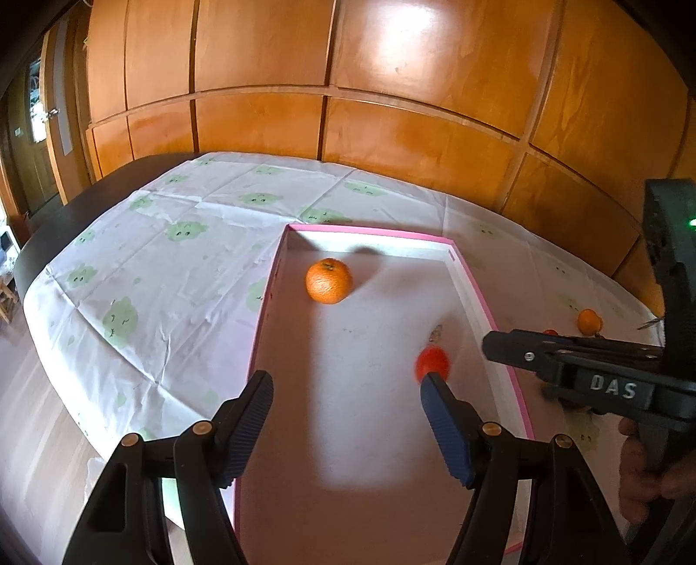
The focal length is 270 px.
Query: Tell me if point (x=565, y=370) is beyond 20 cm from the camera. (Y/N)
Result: N
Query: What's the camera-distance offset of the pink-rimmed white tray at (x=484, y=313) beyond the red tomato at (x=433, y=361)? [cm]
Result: 3.5 cm
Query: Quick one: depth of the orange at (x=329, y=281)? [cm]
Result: 20.8 cm
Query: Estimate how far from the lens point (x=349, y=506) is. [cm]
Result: 12.6 cm
